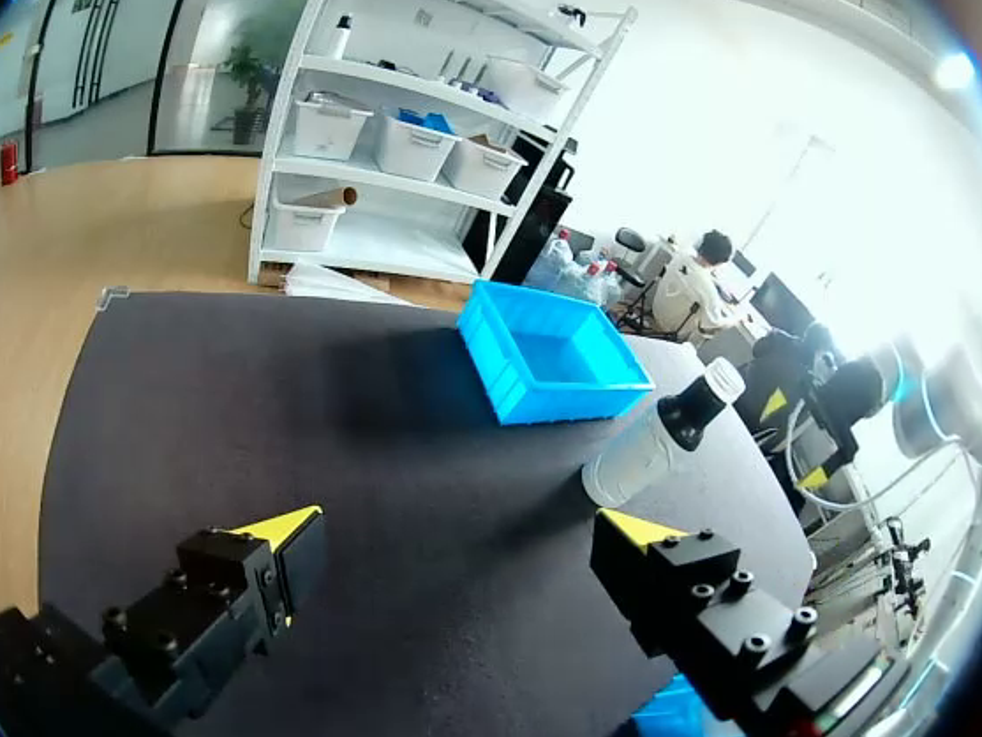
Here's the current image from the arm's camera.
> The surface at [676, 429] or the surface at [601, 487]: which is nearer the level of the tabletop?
The surface at [601, 487].
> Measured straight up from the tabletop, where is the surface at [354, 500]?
0.0in.
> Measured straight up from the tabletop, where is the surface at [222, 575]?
7.6in.
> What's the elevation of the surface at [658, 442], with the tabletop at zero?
4.2in.
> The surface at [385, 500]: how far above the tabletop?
0.0in.
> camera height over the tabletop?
11.0in.
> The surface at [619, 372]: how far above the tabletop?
1.6in.
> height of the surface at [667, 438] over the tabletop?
4.6in.
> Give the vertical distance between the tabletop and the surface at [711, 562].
9.3in.
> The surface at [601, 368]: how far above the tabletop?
0.9in.
